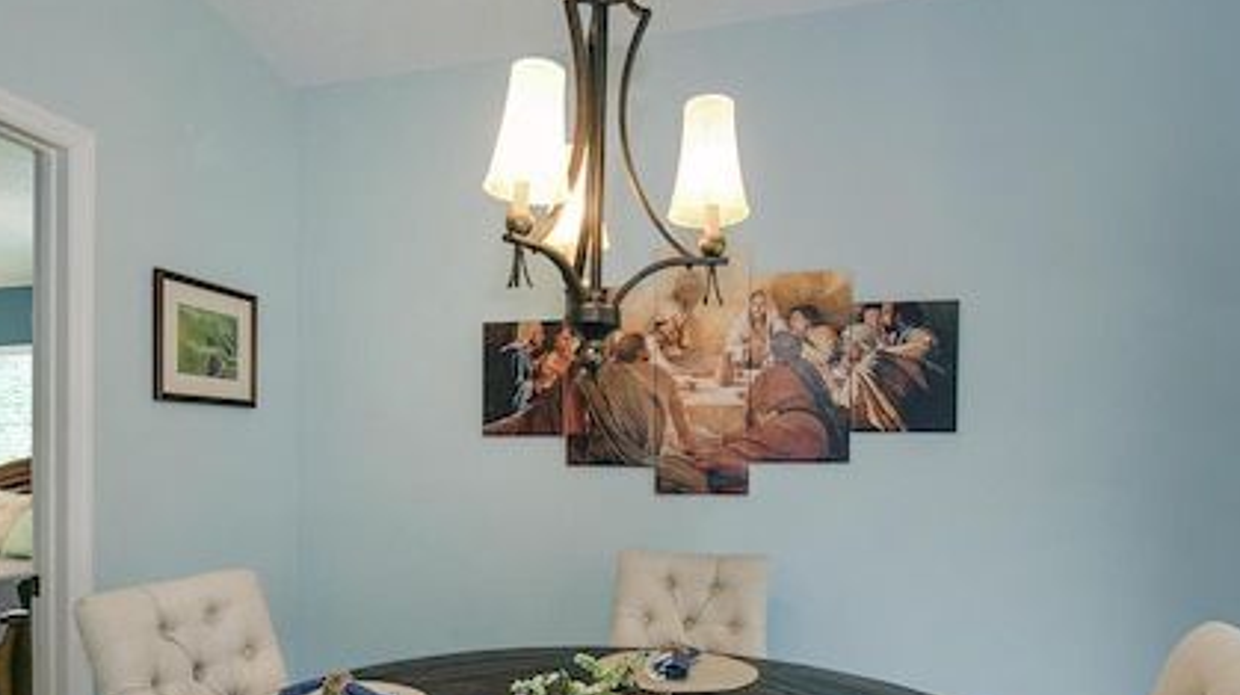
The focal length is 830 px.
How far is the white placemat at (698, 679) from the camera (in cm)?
182.0
